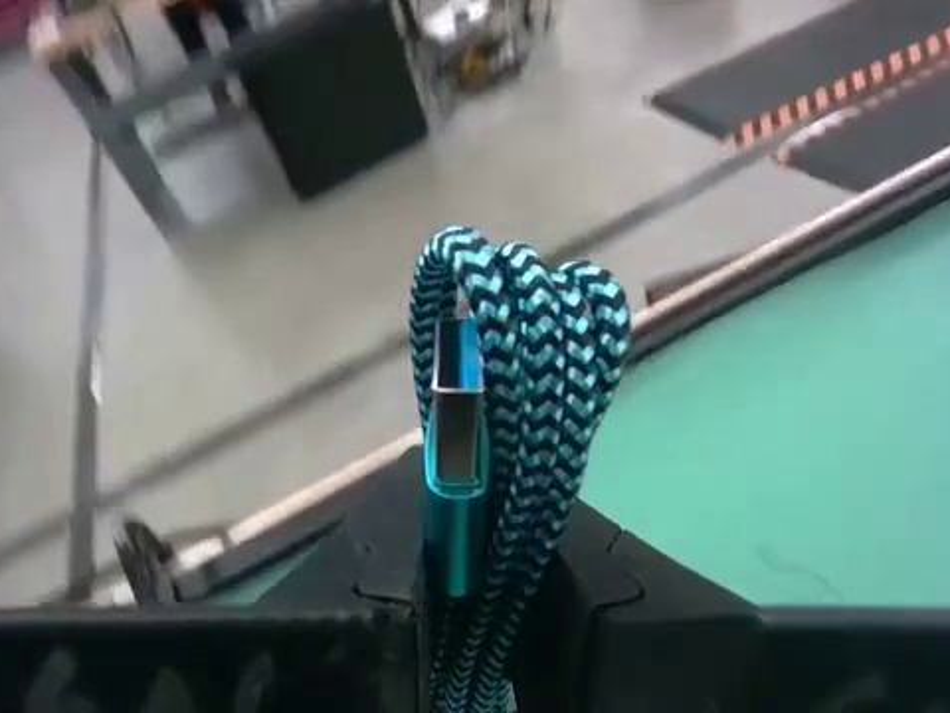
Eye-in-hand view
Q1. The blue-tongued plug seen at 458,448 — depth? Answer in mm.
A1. 67 mm.

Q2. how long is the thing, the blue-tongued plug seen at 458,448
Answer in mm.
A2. 32 mm.

